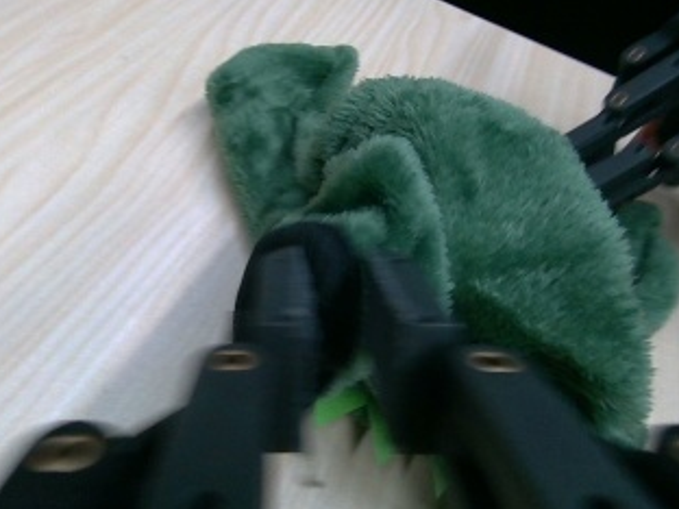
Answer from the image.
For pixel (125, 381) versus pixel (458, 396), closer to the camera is pixel (458, 396).
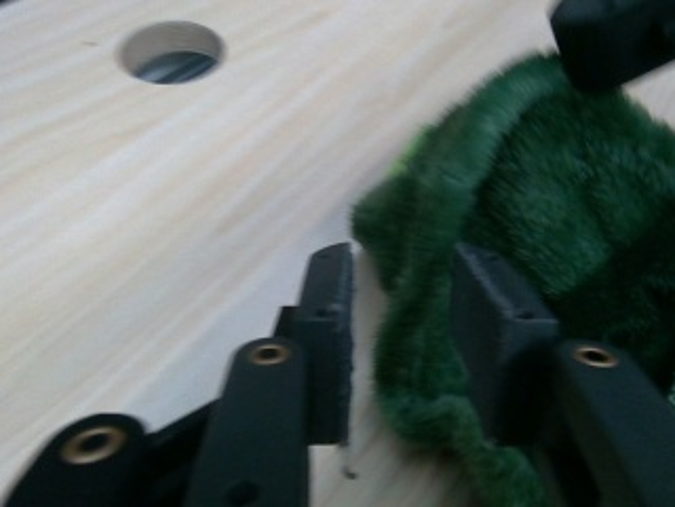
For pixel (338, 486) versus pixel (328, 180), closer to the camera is pixel (338, 486).
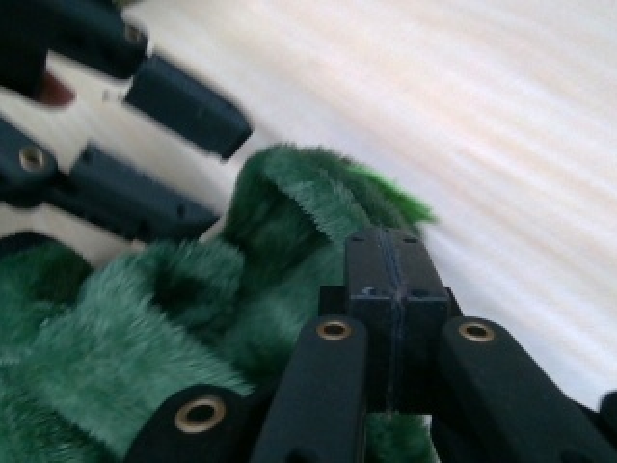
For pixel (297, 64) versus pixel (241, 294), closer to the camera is pixel (241, 294).
